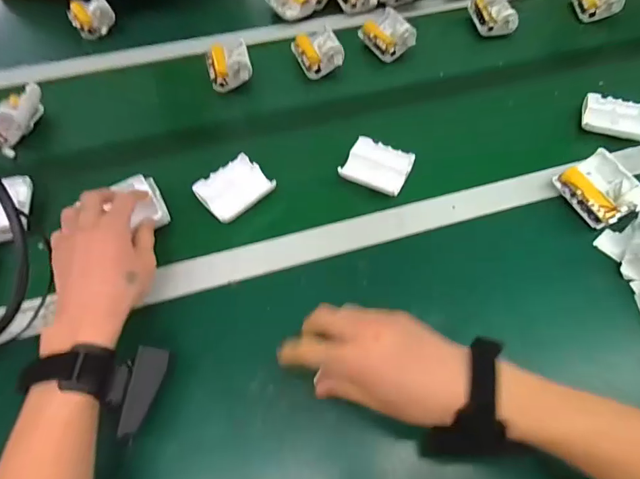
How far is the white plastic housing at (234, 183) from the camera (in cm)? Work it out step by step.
Opposite edges: (204, 207), (259, 166)
True size ≈ 8.5 cm
Apparent size = √((259 − 204)² + (207 − 166)²) = 69 px
Focal length ≈ 400 px
Distance = focal length × true size ÷ apparent size = 400 × 8.5 ÷ 69 = 49.3 cm
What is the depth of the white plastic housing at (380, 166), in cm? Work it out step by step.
Opposite edges: (349, 152), (409, 174)
True size ≈ 8.3 cm
Apparent size = √((409 − 349)² + (174 − 152)²) = 64 px
Distance = focal length × true size ÷ apparent size = 400 × 8.3 ÷ 64 = 51.9 cm
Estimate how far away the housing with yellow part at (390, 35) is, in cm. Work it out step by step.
Opposite edges: (369, 18), (403, 54)
True size ≈ 8.3 cm
Apparent size = √((403 − 369)² + (54 − 18)²) = 50 px
Distance = focal length × true size ÷ apparent size = 400 × 8.3 ÷ 50 = 66.4 cm
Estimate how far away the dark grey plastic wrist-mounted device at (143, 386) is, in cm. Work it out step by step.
Opposite edges: (156, 347), (125, 438)
True size ≈ 8.1 cm
Apparent size = √((156 − 125)² + (438 − 347)²) = 96 px
Distance = focal length × true size ÷ apparent size = 400 × 8.1 ÷ 96 = 33.8 cm
